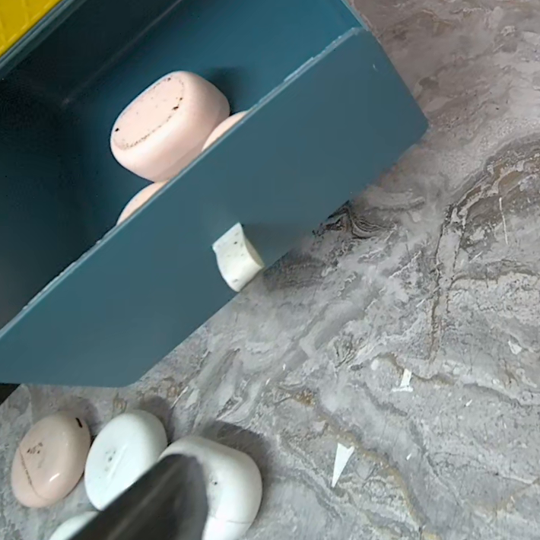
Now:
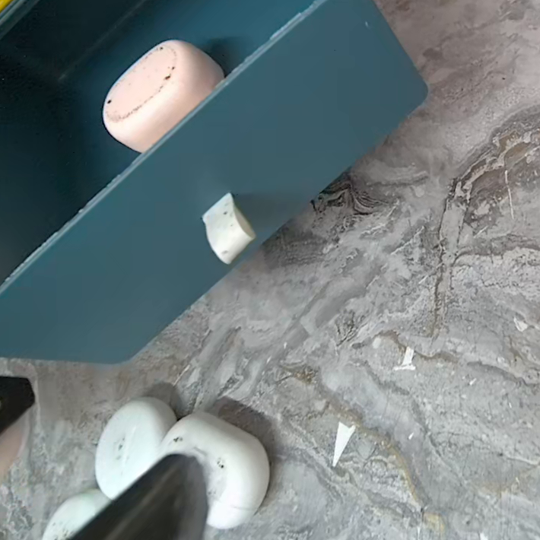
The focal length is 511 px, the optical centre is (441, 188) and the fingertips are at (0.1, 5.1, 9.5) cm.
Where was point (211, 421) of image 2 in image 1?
[206, 444]
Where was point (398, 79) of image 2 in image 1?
[402, 115]
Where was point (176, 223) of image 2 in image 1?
[186, 254]
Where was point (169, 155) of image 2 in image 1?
[183, 190]
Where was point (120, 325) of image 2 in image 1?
[126, 352]
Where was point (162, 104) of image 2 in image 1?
[170, 133]
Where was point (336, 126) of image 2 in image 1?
[342, 161]
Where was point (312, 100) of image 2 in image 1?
[321, 137]
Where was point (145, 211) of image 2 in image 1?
[158, 242]
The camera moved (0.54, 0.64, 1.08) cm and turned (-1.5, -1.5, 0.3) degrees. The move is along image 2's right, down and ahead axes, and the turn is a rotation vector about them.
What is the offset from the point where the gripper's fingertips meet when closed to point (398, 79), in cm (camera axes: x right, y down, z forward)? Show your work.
In image 1: (402, 115)
Lens distortion: small, but non-square pixels can throw off triangulation
Depth by eye ≈ 19.9 cm
Right of the camera ≈ -1.7 cm
Down from the camera ≈ -4.0 cm
Offset = (right, down, depth) − fingertips = (-1.7, -4.0, 19.9) − (0.1, 5.1, 9.5) = (-1.8, -9.1, 10.4) cm
Would the fingertips close on that exact spot? no
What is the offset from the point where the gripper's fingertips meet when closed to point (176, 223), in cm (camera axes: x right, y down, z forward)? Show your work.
In image 1: (186, 254)
Lens distortion: small
Corrected for the turn = (186, 254) rotated by (1.5, 1.5, -0.3) degrees = (204, 241)
Shift in x = 204 − 176 = 28 px
Pixels from centre = 204 − 441 = -237 px
Depth = (focal length × move right − pixels from centre × move ahead) / shift = (511 × 0.54 − (-237) × 1.08) / 28 = (275.94 − (-255.96)) / 28 = 531.9 / 28 = 19.0 cm
Right of the camera = (x − centre x) × depth / focal length = (176 − 441) × 19.0 / 511 = -9.9 cm
Down from the camera = (y − centre y) × depth / focal length = (223 − 188) × 19.0 / 511 = 1.3 cm
Offset = (right, down, depth) − fingertips = (-9.9, 1.3, 19.0) − (0.1, 5.1, 9.5) = (-10.0, -3.8, 9.5) cm
Would the fingertips close on that exact spot? no
